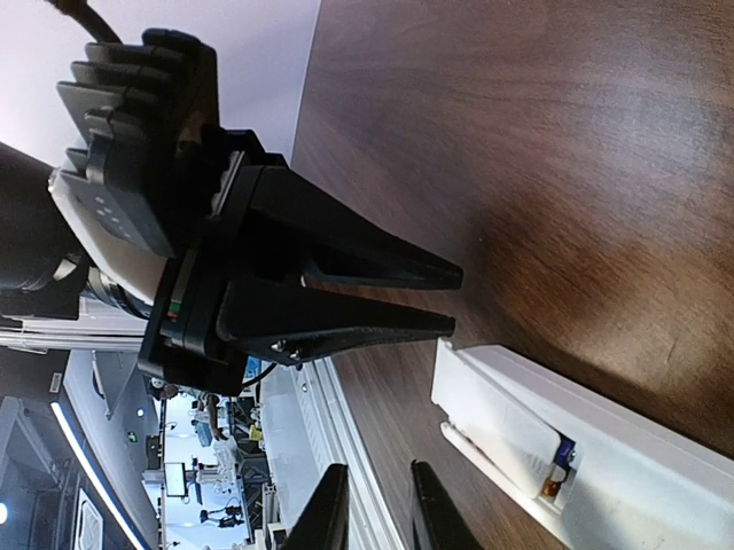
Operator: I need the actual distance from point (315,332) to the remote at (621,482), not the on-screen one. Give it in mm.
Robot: 95 mm
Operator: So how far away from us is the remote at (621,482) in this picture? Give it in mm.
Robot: 65 mm
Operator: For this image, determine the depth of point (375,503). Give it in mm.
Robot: 236 mm
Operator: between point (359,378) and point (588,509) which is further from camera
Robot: point (359,378)
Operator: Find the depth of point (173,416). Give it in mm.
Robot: 3484 mm
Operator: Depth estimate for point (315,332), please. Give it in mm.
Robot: 119 mm
